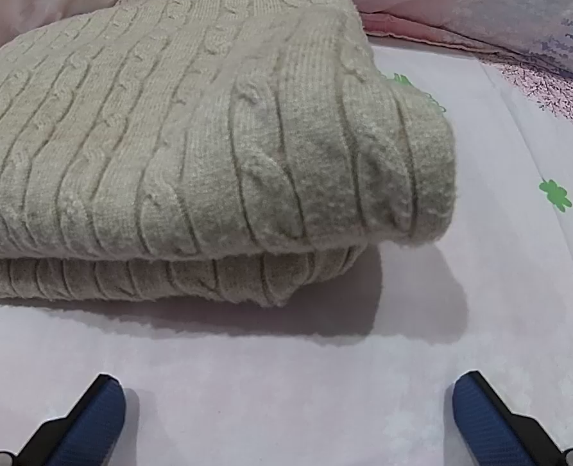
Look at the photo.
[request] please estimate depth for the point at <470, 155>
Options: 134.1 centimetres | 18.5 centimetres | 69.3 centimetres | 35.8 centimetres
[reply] 18.5 centimetres
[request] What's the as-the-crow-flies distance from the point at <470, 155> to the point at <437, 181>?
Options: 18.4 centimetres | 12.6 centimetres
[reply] 12.6 centimetres
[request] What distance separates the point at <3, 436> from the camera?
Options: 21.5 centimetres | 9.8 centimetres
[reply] 9.8 centimetres
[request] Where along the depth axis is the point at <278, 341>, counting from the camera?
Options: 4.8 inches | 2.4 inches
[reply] 4.8 inches
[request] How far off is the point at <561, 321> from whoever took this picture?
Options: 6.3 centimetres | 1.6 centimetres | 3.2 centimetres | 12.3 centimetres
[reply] 12.3 centimetres
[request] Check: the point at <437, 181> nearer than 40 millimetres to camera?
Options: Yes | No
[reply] No
